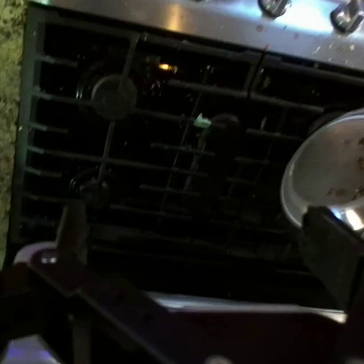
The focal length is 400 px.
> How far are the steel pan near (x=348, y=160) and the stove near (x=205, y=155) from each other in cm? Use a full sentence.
The distance separating the steel pan near (x=348, y=160) and the stove near (x=205, y=155) is roughly 28.9 cm.
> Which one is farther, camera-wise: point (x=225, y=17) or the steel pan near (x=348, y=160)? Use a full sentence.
Between point (x=225, y=17) and the steel pan near (x=348, y=160), the one lying at greater depth is the steel pan near (x=348, y=160).
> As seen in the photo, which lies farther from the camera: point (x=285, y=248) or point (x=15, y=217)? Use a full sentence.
Of point (x=285, y=248) and point (x=15, y=217), the more remote from the camera is point (x=285, y=248).
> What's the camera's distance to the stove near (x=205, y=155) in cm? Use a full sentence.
In this image, the depth of the stove near (x=205, y=155) is roughly 79.1 cm.
